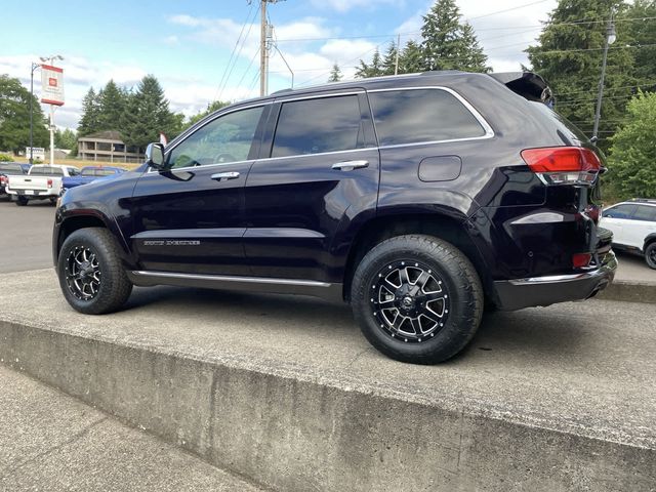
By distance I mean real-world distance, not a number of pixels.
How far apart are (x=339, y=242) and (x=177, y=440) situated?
1618 mm

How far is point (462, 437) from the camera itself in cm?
223

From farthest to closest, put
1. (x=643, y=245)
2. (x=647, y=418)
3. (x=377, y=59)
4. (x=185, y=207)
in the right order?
(x=377, y=59)
(x=643, y=245)
(x=185, y=207)
(x=647, y=418)

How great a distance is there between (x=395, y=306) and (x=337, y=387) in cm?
62

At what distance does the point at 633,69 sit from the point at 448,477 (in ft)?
173

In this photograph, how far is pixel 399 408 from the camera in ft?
7.78

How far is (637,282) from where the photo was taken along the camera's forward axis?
188 inches

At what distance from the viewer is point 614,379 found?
8.80ft

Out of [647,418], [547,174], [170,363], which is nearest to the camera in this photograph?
[647,418]

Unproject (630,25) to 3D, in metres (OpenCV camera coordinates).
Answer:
(28.15, -20.53, 45.25)

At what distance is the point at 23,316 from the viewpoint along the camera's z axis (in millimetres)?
4012

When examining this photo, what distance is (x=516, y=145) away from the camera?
269cm

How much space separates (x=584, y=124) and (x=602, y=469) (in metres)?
43.2

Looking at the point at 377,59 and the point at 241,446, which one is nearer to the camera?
the point at 241,446

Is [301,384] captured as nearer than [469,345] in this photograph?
Yes

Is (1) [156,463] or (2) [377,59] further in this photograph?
(2) [377,59]

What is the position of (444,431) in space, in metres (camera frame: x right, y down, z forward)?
(0.54, 0.86, 2.27)

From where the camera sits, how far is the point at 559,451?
6.75 ft

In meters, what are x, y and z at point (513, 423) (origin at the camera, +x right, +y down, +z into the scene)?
(0.81, 0.78, 2.14)

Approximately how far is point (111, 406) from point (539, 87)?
3567 mm

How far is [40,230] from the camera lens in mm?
14164

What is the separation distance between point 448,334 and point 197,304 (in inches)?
102

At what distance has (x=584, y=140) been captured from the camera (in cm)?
299
